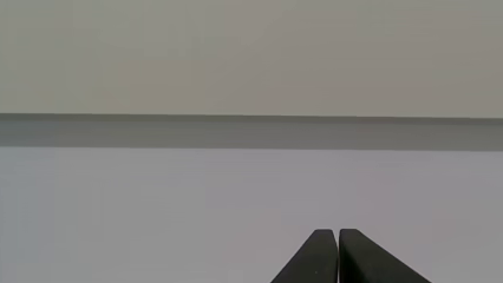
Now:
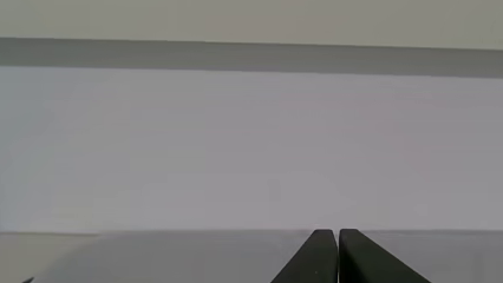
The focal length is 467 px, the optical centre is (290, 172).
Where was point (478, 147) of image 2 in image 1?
[480, 224]
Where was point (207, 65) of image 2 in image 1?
[205, 142]
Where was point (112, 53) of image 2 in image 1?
[114, 131]
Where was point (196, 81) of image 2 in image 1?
[194, 158]
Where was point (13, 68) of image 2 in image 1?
[16, 147]
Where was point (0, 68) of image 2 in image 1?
[3, 147]
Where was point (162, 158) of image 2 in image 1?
[156, 240]
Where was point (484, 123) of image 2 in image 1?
[482, 197]
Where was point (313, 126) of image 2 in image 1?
[310, 204]
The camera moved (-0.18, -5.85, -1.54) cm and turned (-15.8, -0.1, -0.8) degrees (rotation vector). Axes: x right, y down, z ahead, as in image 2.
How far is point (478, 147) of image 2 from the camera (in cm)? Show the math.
Same point in image 1: (480, 224)
Lens distortion: small
With the camera's turn undone = (480, 224) rotated by (15.8, 0.1, 0.8) degrees = (482, 97)
Disparity in y = 97 - 147 = -50 px
Pixels from centre = 97 - 172 = -75 px
Depth = (focal length * move down - pixels from centre * move ahead) / disparity = (467 * (-5.85) - (-75) * (-1.54)) / (-50) = (-2731.95 - 115.5) / (-50) = -2847.45 / (-50) = 56.9 cm
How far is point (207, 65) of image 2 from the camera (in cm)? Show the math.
Same point in image 1: (205, 142)
Lens distortion: small
With the camera's turn undone = (205, 142) rotated by (15.8, 0.1, 0.8) degrees = (202, 6)
Disparity in y = 6 - 65 = -59 px
Pixels from centre = 6 - 172 = -166 px
Depth = (focal length * move down - pixels from centre * move ahead) / disparity = (467 * (-5.85) - (-166) * (-1.54)) / (-59) = (-2731.95 - 255.64) / (-59) = -2987.59 / (-59) = 50.6 cm
